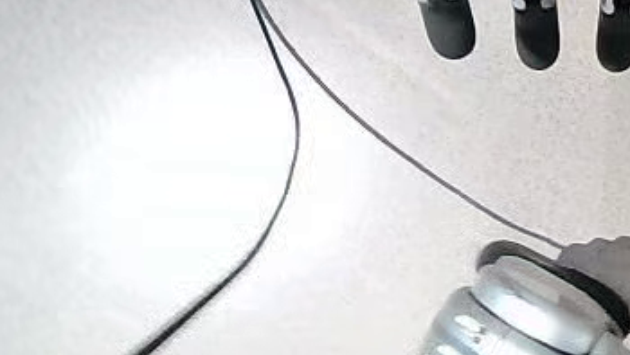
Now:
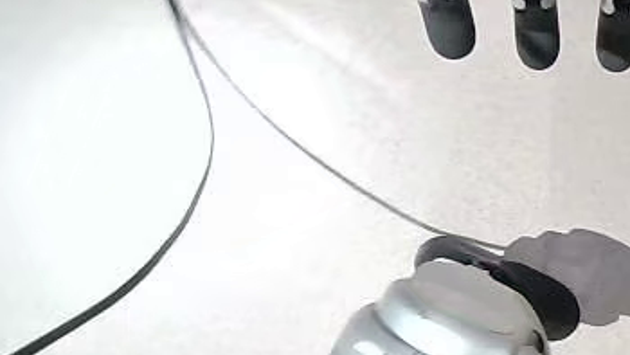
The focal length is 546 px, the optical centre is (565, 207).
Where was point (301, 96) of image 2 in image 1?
[373, 109]
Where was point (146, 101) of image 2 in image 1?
[233, 113]
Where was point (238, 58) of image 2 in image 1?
[317, 73]
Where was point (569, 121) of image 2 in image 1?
[623, 134]
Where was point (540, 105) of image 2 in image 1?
[595, 117]
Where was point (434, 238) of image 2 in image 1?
[494, 243]
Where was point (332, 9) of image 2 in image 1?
[403, 28]
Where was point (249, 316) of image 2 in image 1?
[320, 315]
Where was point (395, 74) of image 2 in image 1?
[459, 89]
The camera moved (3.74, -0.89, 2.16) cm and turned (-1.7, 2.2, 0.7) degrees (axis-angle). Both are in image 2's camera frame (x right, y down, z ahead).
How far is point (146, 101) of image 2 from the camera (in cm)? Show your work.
In image 1: (233, 113)
Lens distortion: too large to triangulate
Estimated depth ≈ 55.0 cm
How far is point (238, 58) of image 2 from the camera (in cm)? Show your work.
In image 1: (317, 73)
Lens distortion: too large to triangulate
Estimated depth ≈ 56.5 cm
